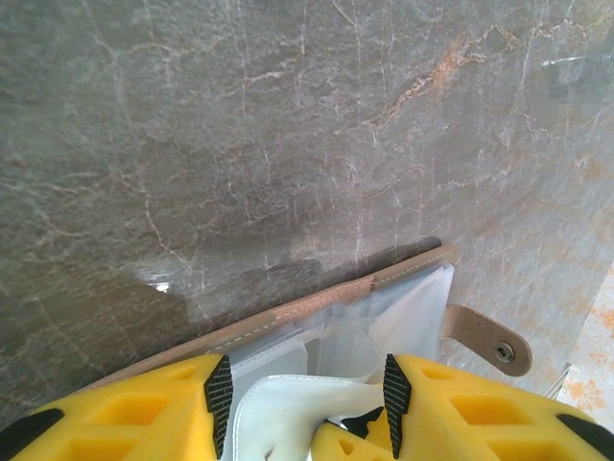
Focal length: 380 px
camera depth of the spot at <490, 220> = 19.7 cm
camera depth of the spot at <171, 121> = 7.5 cm
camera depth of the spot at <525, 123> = 18.4 cm
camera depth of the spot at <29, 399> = 7.6 cm
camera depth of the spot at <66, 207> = 6.9 cm
